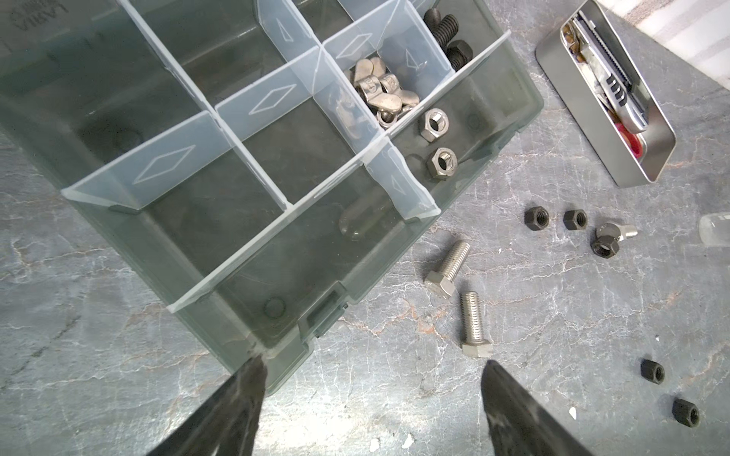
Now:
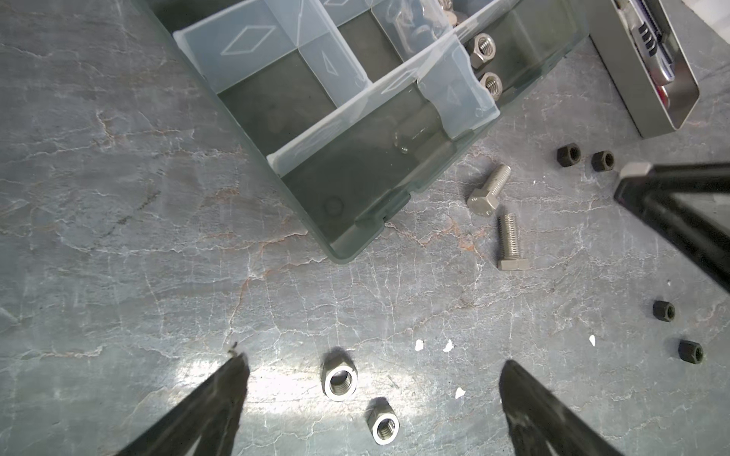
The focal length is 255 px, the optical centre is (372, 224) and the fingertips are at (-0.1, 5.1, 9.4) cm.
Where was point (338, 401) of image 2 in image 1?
out of view
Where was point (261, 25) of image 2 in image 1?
[174, 151]
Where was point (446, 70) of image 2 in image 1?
[385, 164]
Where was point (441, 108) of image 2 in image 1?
[389, 191]
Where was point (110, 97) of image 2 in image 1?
[27, 224]
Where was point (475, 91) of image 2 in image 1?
[414, 188]
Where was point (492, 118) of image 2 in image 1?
[435, 213]
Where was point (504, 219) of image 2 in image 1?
[466, 298]
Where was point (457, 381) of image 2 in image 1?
out of view
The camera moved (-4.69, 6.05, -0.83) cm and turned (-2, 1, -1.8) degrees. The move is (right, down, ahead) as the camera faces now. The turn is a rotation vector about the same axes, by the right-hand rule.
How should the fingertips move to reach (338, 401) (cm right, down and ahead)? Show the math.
Match in image 1: out of view, so can't triangulate
Depth by eye ≈ 18.1 cm
Right of the camera ≈ -2.5 cm
Down from the camera ≈ 11.7 cm
From the fingertips = (right, down, depth) − fingertips = (-2.5, 11.7, 18.1) − (-0.1, 5.1, 9.4) = (-2.4, 6.6, 8.7) cm
Between the fingers? no
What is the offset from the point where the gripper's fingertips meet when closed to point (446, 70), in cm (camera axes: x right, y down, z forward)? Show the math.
Match in image 1: (385, 164)
Lens distortion: small, but non-square pixels can throw off triangulation
Depth by eye ≈ 19.0 cm
Right of the camera ≈ 5.4 cm
Down from the camera ≈ -10.7 cm
From the fingertips = (right, down, depth) − fingertips = (5.4, -10.7, 19.0) − (-0.1, 5.1, 9.4) = (5.5, -15.8, 9.6) cm
Between the fingers? no
